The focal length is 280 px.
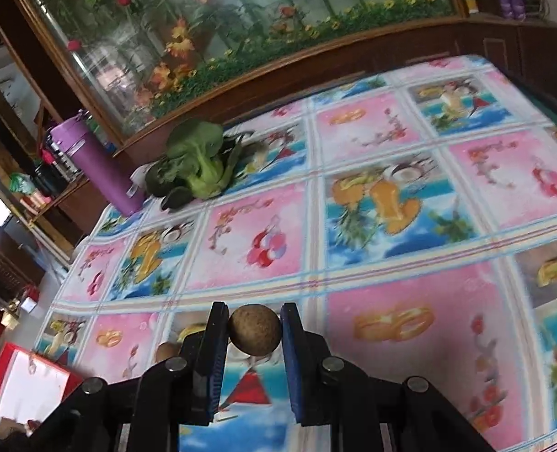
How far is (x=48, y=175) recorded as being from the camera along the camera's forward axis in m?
1.257

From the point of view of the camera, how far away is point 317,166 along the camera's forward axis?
322mm

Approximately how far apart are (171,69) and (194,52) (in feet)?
0.437

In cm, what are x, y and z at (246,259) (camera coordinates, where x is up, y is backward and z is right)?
(-3.1, -26.0, -2.9)

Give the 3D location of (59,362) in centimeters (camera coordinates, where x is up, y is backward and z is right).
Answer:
(-18.4, -26.1, -29.4)

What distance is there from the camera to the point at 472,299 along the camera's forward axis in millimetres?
147

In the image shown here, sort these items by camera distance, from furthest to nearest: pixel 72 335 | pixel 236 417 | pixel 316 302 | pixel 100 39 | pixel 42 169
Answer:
pixel 42 169 → pixel 100 39 → pixel 72 335 → pixel 316 302 → pixel 236 417

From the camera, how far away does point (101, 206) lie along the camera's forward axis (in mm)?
1350

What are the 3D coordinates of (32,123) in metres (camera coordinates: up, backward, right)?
(1.555, -2.689, -3.480)

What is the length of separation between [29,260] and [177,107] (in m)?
3.194

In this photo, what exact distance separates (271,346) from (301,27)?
1.224m

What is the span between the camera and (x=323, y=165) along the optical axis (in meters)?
0.318

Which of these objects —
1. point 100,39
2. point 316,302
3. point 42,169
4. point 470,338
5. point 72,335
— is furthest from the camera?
point 42,169

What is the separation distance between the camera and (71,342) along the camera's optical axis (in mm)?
281

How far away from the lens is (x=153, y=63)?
3.418 feet

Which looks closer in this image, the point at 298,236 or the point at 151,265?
the point at 298,236

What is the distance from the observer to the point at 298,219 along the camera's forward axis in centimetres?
27.0

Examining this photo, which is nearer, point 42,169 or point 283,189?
point 283,189

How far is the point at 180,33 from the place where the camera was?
946mm

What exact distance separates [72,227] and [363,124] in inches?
88.01

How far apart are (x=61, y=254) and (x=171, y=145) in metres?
2.110

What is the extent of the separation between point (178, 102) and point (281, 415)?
1.320m

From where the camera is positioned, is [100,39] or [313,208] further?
[100,39]
